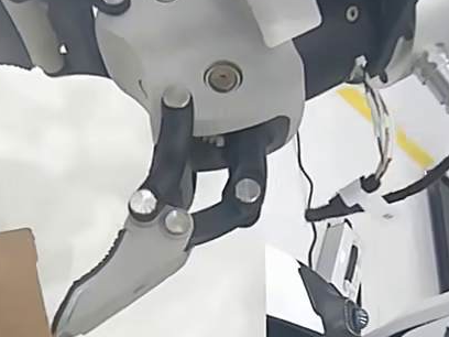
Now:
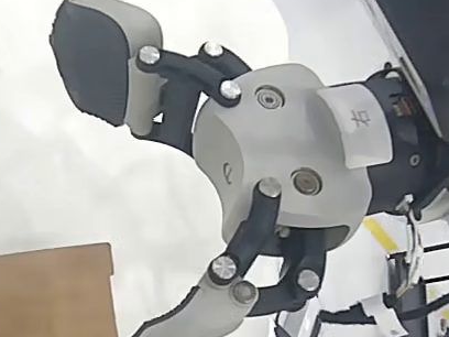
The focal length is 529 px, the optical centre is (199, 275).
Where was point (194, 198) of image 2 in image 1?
hidden
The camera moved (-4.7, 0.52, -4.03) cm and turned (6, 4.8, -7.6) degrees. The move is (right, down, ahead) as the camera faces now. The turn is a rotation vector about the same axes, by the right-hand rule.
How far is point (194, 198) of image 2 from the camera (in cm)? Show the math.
Match in image 1: hidden, so can't triangulate
Estimated depth ≈ 40.6 cm
